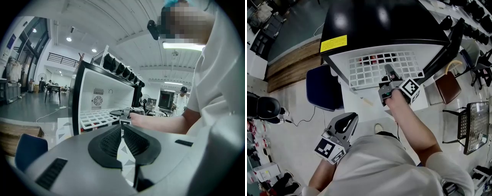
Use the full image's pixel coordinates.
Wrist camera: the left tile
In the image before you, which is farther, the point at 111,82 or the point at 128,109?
the point at 111,82

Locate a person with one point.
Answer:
(181, 101)

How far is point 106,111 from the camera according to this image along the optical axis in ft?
1.17

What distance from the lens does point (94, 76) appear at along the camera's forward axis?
23.4 cm

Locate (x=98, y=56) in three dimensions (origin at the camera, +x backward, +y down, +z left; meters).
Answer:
(-0.982, -0.841, 0.475)

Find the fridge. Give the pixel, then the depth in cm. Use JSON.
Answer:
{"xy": [74, 99], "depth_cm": 16.1}

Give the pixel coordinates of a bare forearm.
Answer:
(161, 122)

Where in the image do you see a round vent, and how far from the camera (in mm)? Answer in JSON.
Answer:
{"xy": [97, 100], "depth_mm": 442}

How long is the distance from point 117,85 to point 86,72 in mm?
230

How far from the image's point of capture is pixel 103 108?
0.50 meters

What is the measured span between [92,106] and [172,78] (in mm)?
4708

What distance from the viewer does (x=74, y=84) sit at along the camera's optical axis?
0.511ft

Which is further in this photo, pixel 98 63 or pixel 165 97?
pixel 165 97

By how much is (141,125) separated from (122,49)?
2.48m

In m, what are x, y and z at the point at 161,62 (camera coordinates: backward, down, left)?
(-2.071, -1.567, -1.768)

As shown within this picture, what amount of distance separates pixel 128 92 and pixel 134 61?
274.6 cm

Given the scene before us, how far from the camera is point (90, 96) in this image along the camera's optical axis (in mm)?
393

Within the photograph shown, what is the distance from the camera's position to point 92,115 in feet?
0.91

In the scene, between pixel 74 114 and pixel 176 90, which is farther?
pixel 176 90

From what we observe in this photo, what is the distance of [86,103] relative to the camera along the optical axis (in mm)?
381

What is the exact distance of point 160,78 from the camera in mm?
3571
